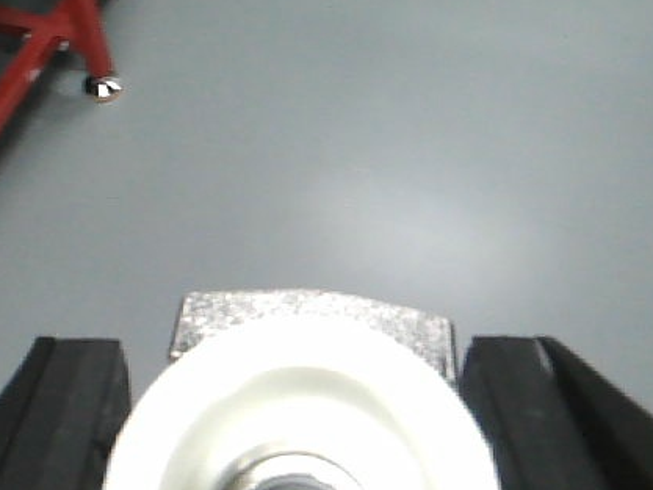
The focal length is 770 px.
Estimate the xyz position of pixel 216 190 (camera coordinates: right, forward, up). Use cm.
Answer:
(-20.4, 143.0, 10.2)

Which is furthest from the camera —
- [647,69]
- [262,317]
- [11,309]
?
[647,69]

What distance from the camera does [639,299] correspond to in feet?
4.558

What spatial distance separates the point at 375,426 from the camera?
110mm

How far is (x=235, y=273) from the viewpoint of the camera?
1.356 metres

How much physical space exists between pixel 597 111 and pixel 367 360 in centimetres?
159.0

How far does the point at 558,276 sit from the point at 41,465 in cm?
137.2

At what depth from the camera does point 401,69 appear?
5.228 ft

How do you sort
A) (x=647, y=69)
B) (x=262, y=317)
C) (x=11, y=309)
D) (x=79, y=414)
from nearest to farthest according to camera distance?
(x=79, y=414) < (x=262, y=317) < (x=11, y=309) < (x=647, y=69)

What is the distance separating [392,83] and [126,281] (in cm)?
66.5

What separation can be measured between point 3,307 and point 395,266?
67.0cm

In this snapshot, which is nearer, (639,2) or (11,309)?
(11,309)

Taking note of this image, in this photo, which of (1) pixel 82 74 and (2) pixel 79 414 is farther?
(1) pixel 82 74

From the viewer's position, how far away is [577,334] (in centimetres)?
134.3

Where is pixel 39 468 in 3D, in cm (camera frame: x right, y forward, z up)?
(-3.5, 9.5, -2.7)

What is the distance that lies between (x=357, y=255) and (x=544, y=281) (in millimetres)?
327

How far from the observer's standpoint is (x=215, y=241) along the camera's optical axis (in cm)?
138.2

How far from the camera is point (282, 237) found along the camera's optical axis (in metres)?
1.394

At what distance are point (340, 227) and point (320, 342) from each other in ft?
4.255

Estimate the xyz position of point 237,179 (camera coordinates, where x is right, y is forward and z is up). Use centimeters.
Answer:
(-16.8, 144.3, 12.4)

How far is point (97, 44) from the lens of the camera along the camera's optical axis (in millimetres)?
1444

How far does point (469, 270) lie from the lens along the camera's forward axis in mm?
1384
